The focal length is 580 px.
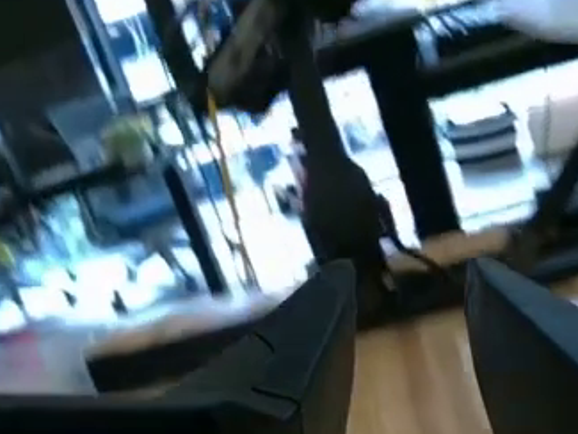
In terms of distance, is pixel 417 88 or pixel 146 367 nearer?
pixel 146 367

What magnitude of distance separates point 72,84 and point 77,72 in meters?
0.074

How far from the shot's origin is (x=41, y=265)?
128.18 inches

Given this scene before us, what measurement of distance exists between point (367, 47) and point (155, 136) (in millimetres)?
1367

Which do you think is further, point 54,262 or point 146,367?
point 54,262

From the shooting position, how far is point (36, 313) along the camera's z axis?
3.349 m

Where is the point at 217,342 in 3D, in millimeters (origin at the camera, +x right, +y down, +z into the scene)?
(-79, 143, 679)

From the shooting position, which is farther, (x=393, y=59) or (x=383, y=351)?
(x=393, y=59)

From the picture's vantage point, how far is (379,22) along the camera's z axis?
0.877 meters

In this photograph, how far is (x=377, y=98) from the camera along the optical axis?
0.911 metres

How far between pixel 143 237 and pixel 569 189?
275.8 cm

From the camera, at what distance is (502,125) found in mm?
3105

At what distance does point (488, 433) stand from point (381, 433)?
8.5 centimetres

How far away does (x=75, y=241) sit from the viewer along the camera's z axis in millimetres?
3186

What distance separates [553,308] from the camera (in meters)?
0.078

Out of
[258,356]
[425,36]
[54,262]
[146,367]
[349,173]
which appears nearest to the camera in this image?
[258,356]

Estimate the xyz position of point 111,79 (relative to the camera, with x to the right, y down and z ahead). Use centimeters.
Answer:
(-95.2, -74.9, 316.6)

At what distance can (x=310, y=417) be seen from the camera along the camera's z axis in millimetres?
66

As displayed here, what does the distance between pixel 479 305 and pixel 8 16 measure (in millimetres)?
3515

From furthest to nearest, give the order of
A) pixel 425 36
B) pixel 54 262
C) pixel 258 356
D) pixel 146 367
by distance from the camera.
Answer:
pixel 54 262, pixel 425 36, pixel 146 367, pixel 258 356

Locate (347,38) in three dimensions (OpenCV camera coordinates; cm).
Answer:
(9.3, -27.9, 88.0)

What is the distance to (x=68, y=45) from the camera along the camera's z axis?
310.6cm

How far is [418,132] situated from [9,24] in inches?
113.59
